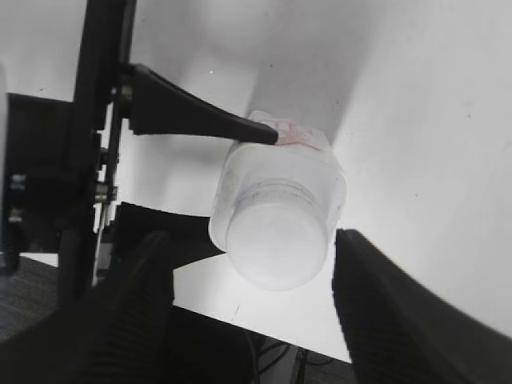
Could you tell me the side and height adjustment to line the gripper up with the bottle at [280, 180]? Roughly is fine. -> 12 mm to the right, 6 mm up.
Would the gripper still be short of the bottle at [280, 180] after advancing 20 mm in the direction it points? -> Yes.
how far sideways is the cap at [277, 248] from the tool tip
Roughly is fine. -> 9 mm to the right.
How far does the hand need to go straight ahead to be even with the cap at [277, 248]? Roughly is fine. -> 23 mm.
